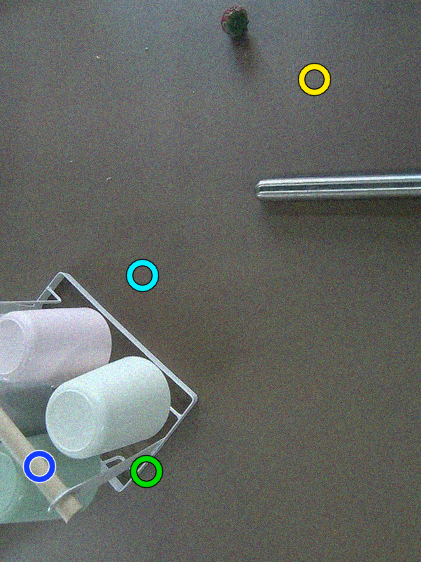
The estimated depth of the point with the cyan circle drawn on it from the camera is 48.0 centimeters.
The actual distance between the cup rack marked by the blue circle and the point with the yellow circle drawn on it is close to 46.0 centimeters.
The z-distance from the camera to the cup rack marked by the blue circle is 29.1 centimeters.
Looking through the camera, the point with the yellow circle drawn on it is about 45.6 centimeters away.
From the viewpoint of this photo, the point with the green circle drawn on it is 44.5 centimeters away.
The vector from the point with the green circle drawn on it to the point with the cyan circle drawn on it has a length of 21.7 centimeters.
